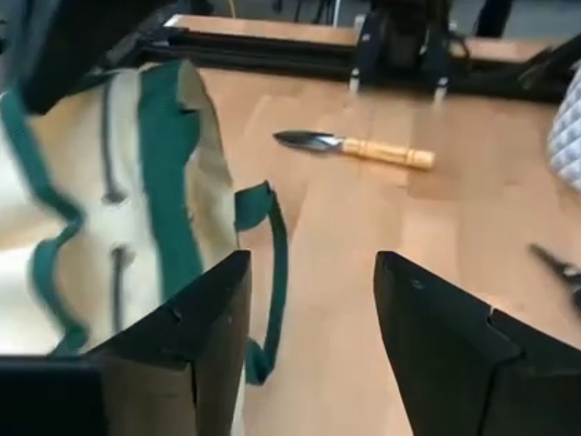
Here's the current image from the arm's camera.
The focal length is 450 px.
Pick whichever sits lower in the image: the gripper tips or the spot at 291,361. the spot at 291,361
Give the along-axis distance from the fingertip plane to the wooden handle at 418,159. approx. 337mm
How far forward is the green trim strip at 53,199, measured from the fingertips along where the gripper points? approx. 66mm
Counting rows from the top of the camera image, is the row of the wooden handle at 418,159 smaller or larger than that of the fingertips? smaller
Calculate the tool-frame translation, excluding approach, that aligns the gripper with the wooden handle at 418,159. right 138mm, down 67mm
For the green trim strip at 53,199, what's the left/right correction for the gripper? left 95mm
